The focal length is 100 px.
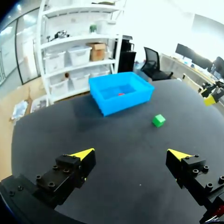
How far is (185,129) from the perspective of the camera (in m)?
0.30

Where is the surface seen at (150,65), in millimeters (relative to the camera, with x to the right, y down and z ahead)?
(649, -847, 1513)

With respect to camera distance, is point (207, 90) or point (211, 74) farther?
point (211, 74)

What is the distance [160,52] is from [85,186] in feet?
9.68

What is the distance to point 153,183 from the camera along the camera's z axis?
18.4 cm

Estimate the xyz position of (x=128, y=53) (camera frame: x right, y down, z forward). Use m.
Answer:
(0.243, -1.010, 1.479)

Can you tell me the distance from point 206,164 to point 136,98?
378 mm

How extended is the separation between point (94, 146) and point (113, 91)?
0.896 feet

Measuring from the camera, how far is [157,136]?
0.29 m

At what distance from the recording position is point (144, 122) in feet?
1.08

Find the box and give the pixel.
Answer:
(120,95)

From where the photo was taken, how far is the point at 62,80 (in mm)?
1267

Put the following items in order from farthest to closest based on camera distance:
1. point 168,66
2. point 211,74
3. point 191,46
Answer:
point 168,66
point 191,46
point 211,74

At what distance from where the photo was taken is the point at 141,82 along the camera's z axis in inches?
16.51

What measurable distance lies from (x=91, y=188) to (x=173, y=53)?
3.57 m

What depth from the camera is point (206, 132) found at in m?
0.29

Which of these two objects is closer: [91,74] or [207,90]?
[207,90]

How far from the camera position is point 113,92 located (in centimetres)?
44.8
